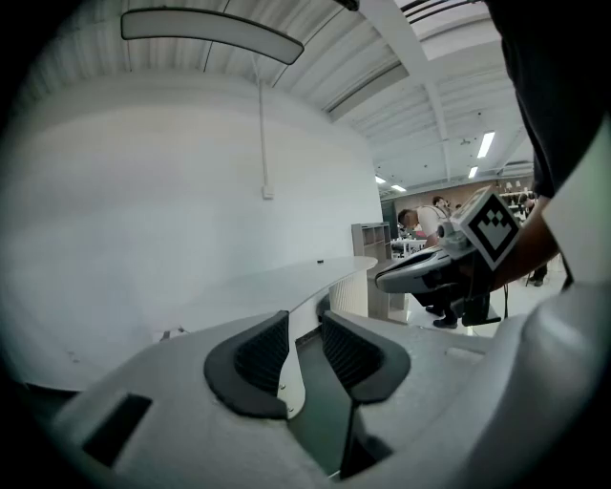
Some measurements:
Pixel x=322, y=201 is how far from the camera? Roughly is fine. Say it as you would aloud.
one hundred thirty-nine centimetres
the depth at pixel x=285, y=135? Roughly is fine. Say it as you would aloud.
one hundred sixteen centimetres
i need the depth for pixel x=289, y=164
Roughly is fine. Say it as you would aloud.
one hundred seventeen centimetres
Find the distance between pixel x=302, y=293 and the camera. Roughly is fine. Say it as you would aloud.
fifty-seven centimetres
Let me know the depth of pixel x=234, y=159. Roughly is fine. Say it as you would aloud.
eighty-nine centimetres
